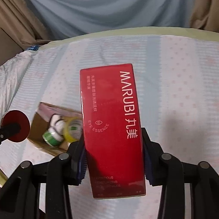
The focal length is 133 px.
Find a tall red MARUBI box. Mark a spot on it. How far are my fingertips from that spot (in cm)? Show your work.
Where the fingertips would meet: pixel (114, 133), depth ≈ 12.9 cm
Tall red MARUBI box: pixel (112, 122), depth ≈ 8.9 cm
Forward = object depth − fingertip depth = 8.9 − 12.9 = -4.0 cm
Right of the fingertips ≈ -0.2 cm
Down from the fingertips ≈ -1.9 cm
Total distance = √(forward² + right² + down²) = √((-4.0)² + (-0.2)² + (-1.9)²) = 4.4 cm
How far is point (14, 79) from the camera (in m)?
0.81
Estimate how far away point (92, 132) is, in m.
0.09
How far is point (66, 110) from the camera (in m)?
0.46
